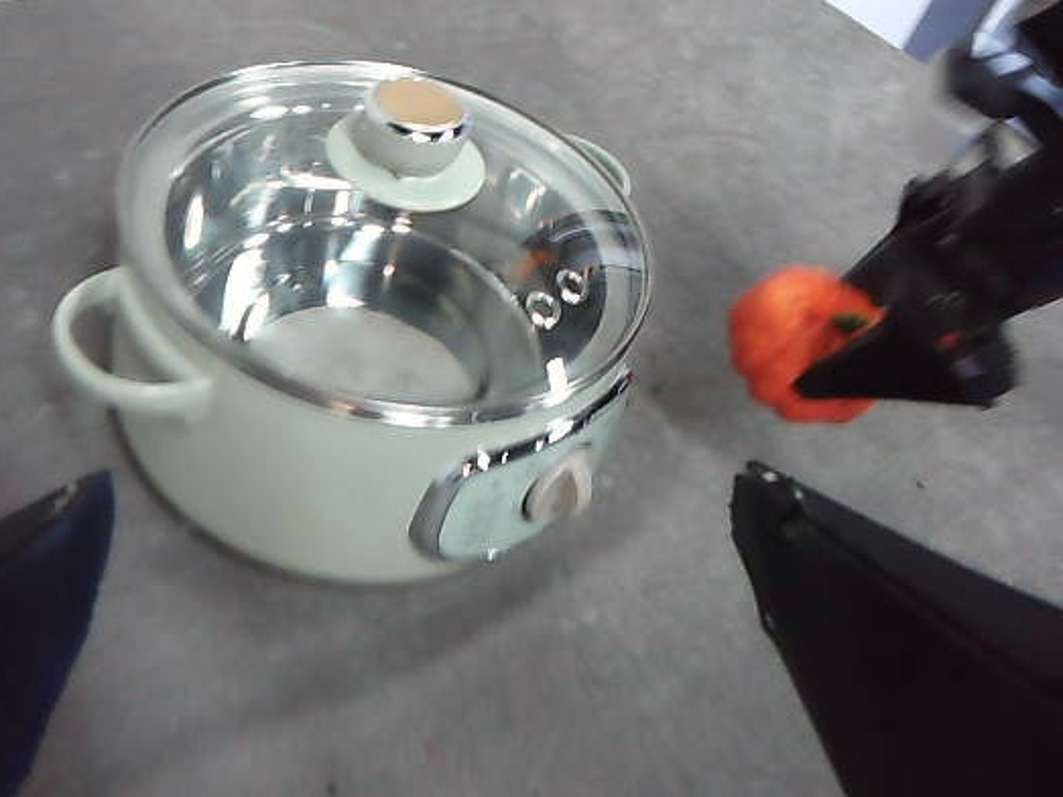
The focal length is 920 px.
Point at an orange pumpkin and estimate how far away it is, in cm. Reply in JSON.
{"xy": [799, 314], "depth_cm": 44.7}
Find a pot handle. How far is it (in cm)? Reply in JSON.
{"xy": [165, 399], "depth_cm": 34.5}
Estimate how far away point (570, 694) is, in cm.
41.8
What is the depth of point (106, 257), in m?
0.555
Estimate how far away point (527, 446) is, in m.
0.359
